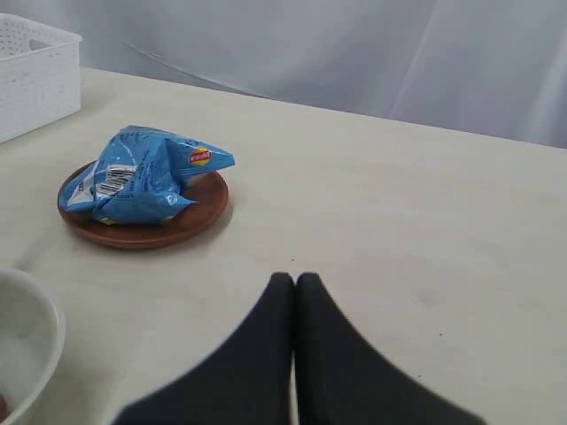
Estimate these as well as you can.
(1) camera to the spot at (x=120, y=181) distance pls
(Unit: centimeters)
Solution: 38.4 centimeters
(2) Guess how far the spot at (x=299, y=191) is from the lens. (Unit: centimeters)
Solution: 48.9 centimeters
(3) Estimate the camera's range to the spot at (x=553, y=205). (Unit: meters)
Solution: 0.532 meters
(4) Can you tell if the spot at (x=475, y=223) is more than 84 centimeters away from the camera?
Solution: no
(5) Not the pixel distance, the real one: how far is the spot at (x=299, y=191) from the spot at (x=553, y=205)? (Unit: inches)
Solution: 12.3 inches
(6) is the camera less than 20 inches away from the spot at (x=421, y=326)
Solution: yes
